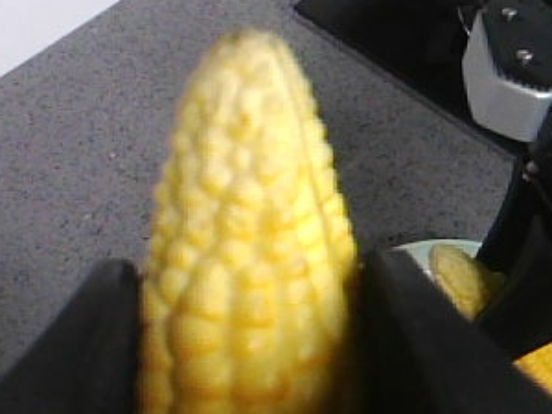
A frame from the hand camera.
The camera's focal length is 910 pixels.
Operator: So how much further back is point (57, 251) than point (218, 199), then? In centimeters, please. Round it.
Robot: 44 cm behind.
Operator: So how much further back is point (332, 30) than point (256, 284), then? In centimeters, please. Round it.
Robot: 56 cm behind.
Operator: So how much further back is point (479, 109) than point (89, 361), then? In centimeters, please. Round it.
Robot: 28 cm behind.
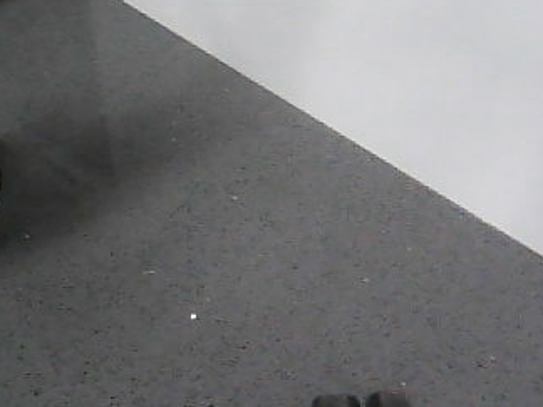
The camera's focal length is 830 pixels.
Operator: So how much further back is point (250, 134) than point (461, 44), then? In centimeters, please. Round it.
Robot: 12 cm behind.
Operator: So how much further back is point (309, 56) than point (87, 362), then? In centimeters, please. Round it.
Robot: 23 cm behind.
